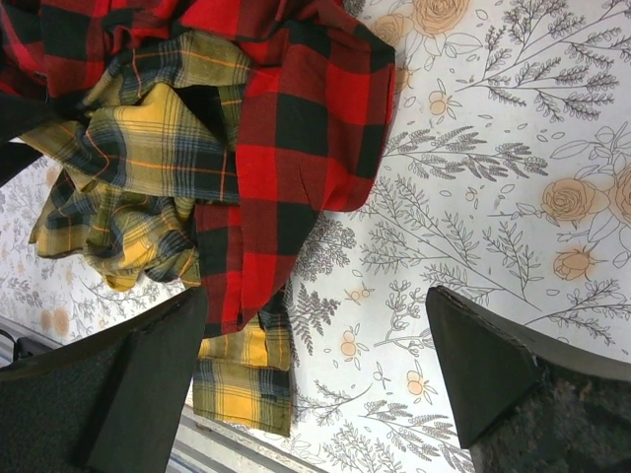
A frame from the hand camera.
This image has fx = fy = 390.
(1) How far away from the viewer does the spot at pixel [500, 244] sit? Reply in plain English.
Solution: It's roughly 252 mm from the lens.
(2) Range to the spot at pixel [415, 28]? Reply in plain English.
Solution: That's 279 mm.
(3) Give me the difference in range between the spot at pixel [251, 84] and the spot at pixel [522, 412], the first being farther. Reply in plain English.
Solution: By about 216 mm.
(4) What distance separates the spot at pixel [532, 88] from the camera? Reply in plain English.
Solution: About 242 mm from the camera.
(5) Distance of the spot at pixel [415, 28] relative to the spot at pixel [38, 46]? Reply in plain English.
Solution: Straight line: 292 mm.
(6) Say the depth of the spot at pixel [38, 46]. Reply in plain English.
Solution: 301 mm.
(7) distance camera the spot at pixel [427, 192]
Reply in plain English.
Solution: 275 mm.
